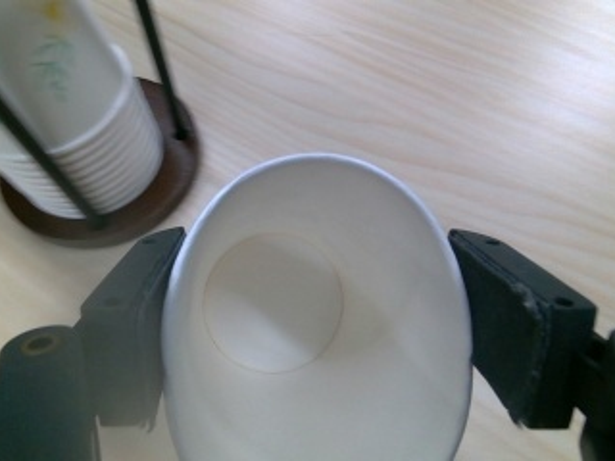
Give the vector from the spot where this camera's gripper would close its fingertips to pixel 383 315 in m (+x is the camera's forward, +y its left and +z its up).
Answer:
(-0.006, -0.018, -0.015)

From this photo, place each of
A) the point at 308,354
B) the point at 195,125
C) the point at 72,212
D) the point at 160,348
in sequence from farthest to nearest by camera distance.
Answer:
1. the point at 195,125
2. the point at 72,212
3. the point at 308,354
4. the point at 160,348

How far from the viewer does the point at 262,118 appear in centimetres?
24.1

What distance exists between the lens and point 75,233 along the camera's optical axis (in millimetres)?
193

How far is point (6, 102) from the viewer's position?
123 millimetres

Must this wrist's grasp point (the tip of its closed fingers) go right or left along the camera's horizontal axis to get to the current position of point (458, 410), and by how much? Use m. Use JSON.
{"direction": "right", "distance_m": 0.028}

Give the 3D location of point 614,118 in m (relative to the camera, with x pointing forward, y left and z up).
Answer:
(0.251, -0.175, 0.065)

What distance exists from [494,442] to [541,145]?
15.8cm

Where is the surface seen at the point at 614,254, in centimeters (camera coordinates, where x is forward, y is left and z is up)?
(21.4, -14.9, -1.2)

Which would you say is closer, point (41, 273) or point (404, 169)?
point (41, 273)

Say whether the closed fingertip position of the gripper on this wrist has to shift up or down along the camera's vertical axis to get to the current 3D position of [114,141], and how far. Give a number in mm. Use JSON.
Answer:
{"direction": "up", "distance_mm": 44}

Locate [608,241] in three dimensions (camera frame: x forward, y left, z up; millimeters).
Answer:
(217, -148, -5)

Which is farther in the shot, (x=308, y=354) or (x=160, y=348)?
(x=308, y=354)

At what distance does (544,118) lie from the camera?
9.81 inches

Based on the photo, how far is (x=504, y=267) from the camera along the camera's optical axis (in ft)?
0.262

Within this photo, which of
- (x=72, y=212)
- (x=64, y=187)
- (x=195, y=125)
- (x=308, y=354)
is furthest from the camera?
(x=195, y=125)

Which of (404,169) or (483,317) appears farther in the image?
(404,169)

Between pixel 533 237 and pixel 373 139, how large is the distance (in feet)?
0.314

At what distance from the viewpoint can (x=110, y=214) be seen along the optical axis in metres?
0.198

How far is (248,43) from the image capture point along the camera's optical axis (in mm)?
266

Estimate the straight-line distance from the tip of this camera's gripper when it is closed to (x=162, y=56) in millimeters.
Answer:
119

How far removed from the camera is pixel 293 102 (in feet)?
0.810

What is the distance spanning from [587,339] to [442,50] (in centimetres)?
24.2

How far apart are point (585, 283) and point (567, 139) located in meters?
0.085

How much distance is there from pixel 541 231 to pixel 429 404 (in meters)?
0.163

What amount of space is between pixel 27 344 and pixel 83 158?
123 millimetres

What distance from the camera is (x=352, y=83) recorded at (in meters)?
0.255
